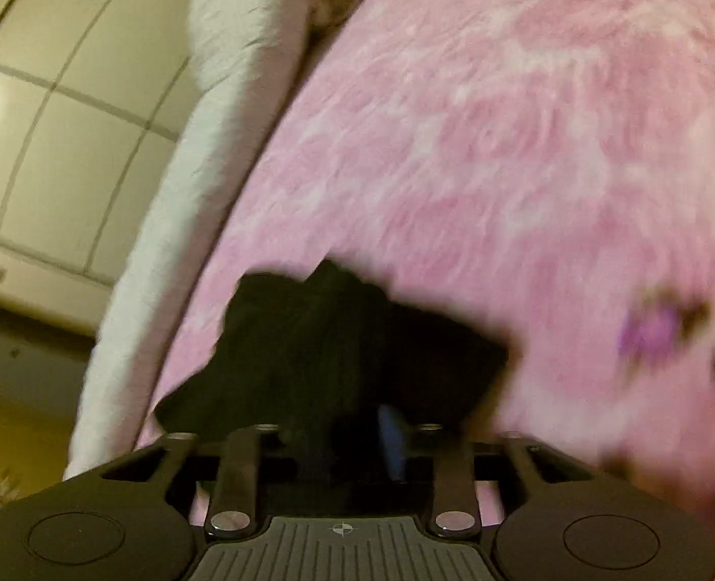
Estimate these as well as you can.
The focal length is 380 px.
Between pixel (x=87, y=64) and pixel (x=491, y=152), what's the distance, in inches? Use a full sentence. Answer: Pixel (x=491, y=152) lies at a distance from pixel (x=87, y=64) of about 73.3 in.
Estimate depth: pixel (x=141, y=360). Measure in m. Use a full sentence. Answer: The z-distance from the camera to pixel (x=141, y=360) is 0.625 m.
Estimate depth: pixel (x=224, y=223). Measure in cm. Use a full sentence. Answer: The z-distance from the camera to pixel (x=224, y=223) is 61.0 cm.
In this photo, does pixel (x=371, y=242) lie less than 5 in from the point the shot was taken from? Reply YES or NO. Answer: NO
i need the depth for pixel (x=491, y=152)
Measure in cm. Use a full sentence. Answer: Pixel (x=491, y=152) sits 24.5 cm from the camera.
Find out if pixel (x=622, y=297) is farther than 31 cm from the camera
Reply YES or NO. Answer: NO
